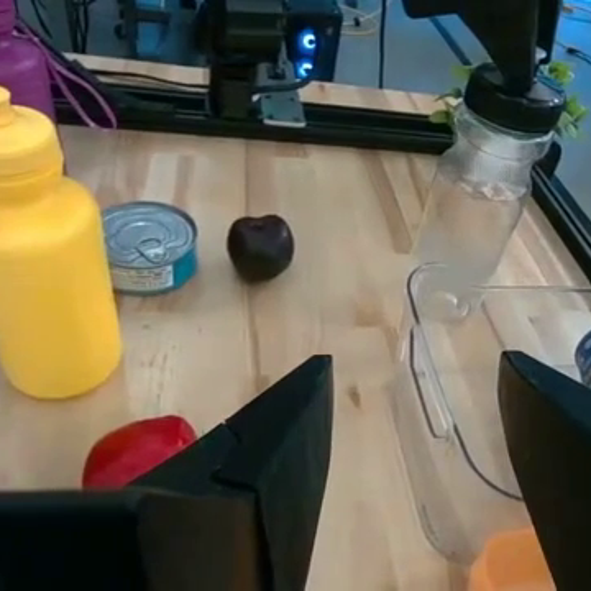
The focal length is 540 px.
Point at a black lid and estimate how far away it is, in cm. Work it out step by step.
Pixel: (527, 114)
Edges: (469, 84), (558, 118)
Size in the image = √((558 - 469)² + (118 - 84)²) = 95 px
Physical size ≈ 6.3 cm
Distance from the camera = focal length × physical size / size in the image = 540 × 6.3 / 95 = 35.8 cm
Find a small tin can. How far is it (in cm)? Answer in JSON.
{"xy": [151, 230], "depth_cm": 43.4}
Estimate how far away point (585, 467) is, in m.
0.072
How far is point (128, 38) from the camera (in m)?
2.573
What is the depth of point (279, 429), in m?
0.072
